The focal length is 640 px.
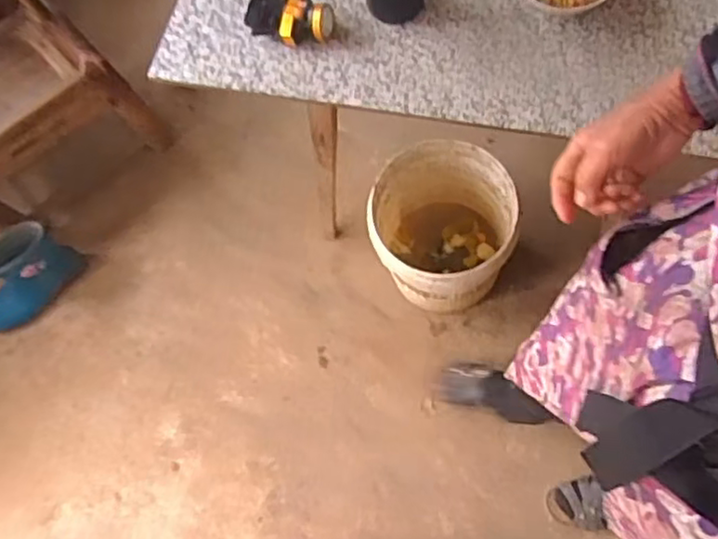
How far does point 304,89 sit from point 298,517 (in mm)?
824

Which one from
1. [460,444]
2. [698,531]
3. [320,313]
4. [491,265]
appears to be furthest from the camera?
[320,313]

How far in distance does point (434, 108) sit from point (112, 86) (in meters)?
0.836

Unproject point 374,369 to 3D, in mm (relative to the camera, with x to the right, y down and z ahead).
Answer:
(41, 204, 1374)

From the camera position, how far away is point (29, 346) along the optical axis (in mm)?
1506

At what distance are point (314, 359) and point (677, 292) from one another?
1045 mm

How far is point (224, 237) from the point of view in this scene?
4.972 ft

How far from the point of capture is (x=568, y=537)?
120.0 cm

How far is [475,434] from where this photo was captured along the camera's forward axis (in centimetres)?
130.0

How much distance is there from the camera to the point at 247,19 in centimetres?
88.7

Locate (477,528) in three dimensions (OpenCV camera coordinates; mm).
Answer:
(233, 486, 1244)

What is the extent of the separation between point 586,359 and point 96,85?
1162 millimetres

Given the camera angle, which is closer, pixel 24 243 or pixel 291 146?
pixel 24 243

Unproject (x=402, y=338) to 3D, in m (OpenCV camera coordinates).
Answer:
(0.101, 0.143, 1.389)

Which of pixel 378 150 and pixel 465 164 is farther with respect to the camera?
pixel 378 150

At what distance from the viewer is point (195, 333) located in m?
1.453

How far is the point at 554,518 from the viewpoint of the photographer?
1.216m

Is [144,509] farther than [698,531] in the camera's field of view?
Yes

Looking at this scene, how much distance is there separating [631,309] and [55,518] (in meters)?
1.271

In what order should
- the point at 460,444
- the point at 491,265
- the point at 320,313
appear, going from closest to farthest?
the point at 491,265, the point at 460,444, the point at 320,313

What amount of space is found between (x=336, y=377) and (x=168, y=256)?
474mm

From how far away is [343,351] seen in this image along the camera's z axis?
140.0 cm

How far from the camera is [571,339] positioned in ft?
2.059
